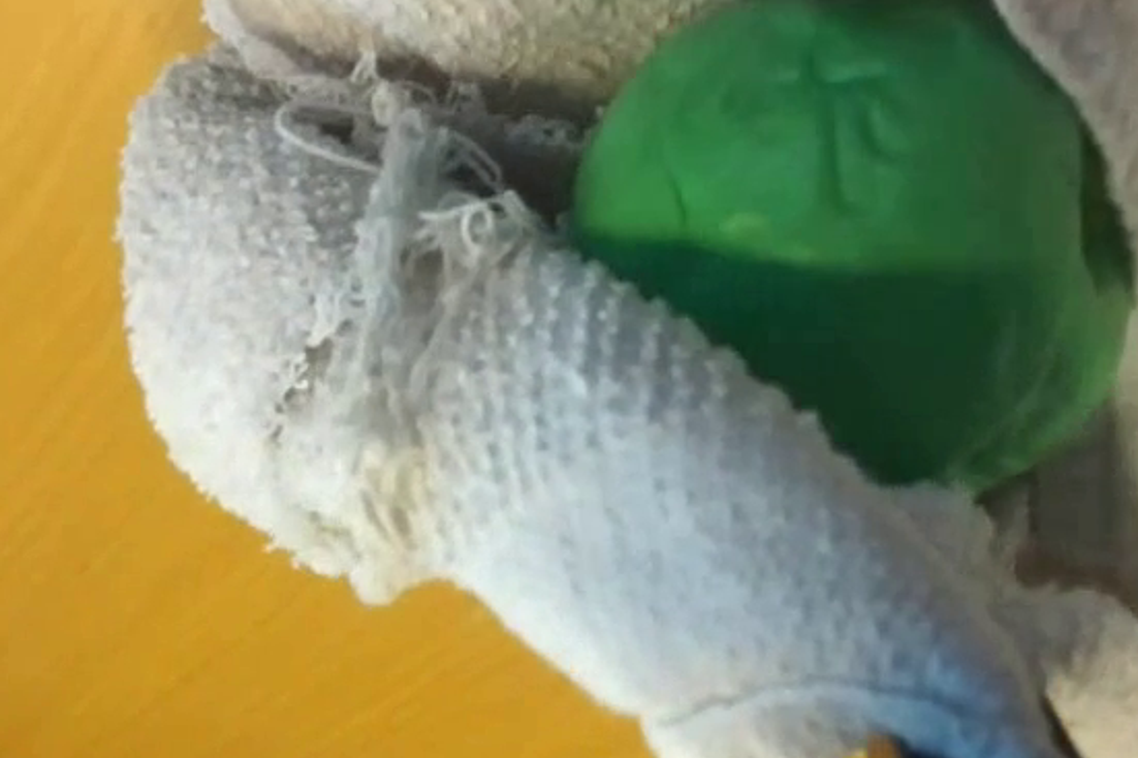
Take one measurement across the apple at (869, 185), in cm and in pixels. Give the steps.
Physical size ≈ 7.8 cm
Opposite edges: (674, 35), (1115, 375)
Size in the image = √((1115 - 674)² + (375 - 35)²) = 557 px
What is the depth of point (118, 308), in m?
0.346
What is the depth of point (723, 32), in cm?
19.7
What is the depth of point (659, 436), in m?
0.170
